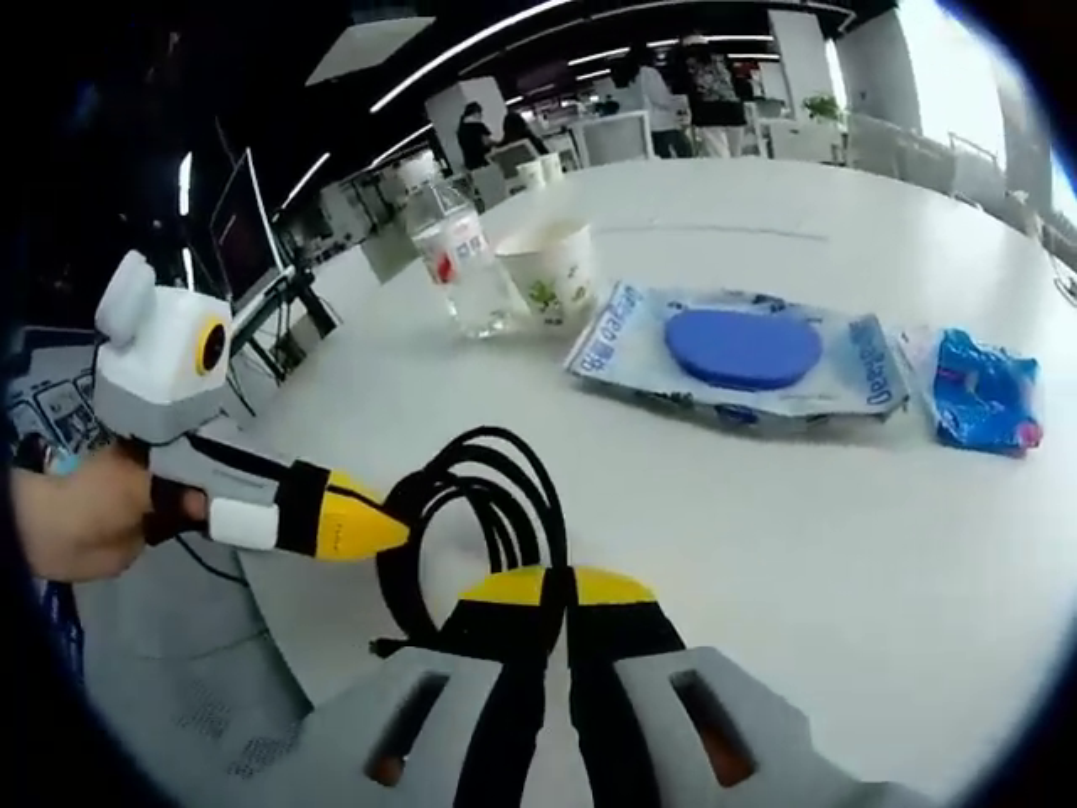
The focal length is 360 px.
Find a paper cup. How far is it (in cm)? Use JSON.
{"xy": [547, 260], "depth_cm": 22.9}
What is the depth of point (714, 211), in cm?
39.9
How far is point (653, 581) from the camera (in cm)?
13.8
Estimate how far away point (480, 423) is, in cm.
24.3
